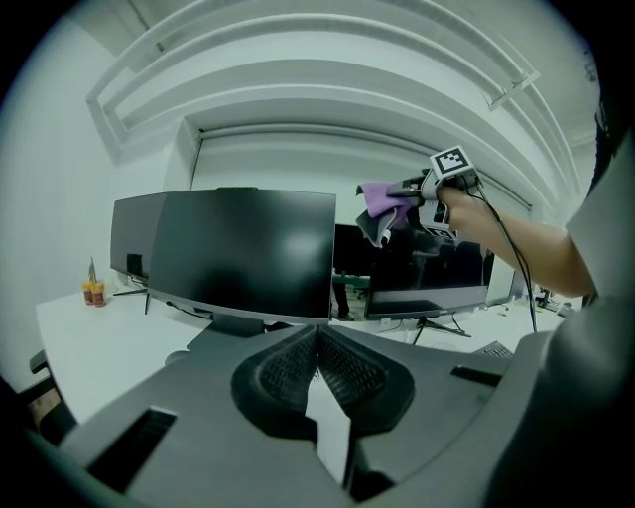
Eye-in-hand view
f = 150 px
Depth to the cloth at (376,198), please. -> Roughly 12.7 in from the viewpoint.
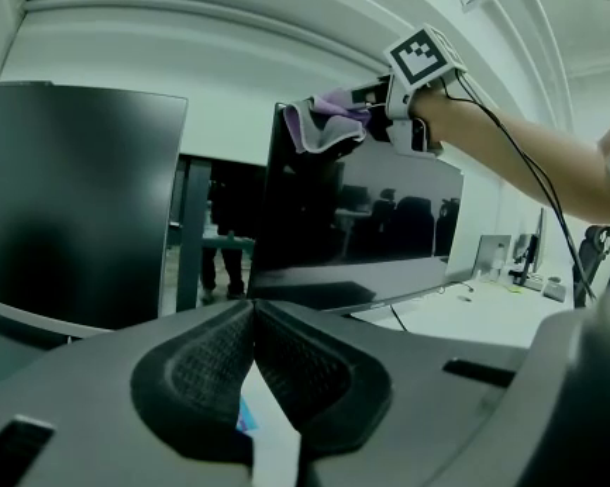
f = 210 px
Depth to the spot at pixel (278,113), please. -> Roughly 11.3 in from the viewpoint.
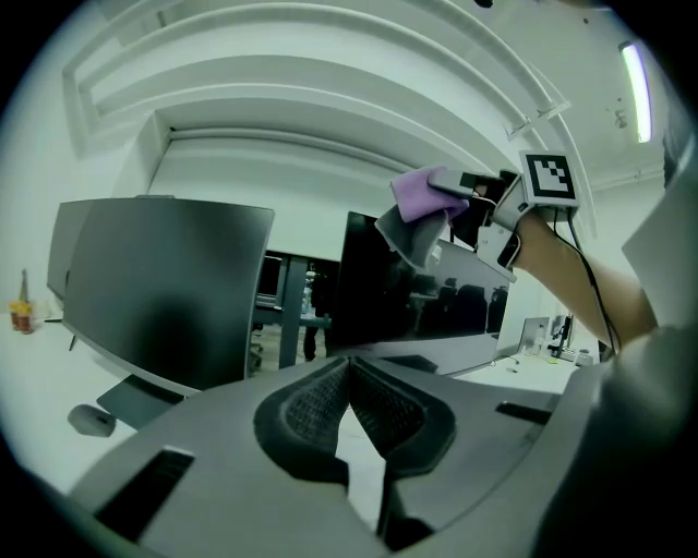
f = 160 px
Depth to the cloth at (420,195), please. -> Roughly 8.1 in from the viewpoint.
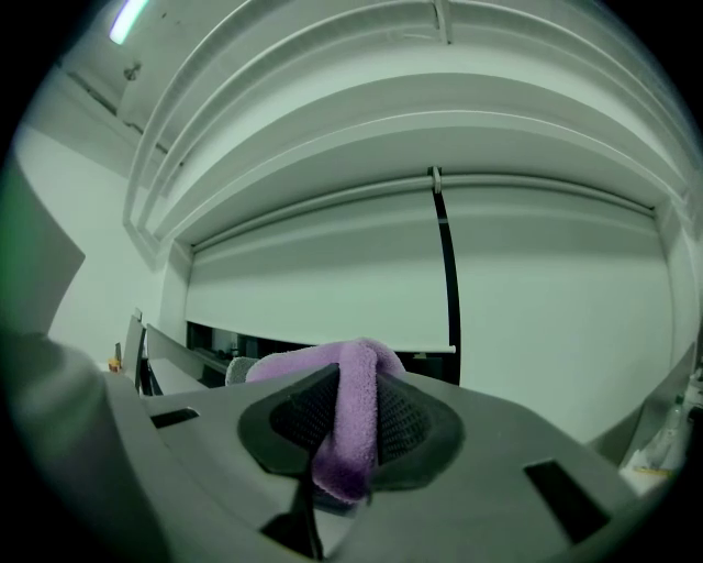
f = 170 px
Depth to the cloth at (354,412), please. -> Roughly 3.4 in from the viewpoint.
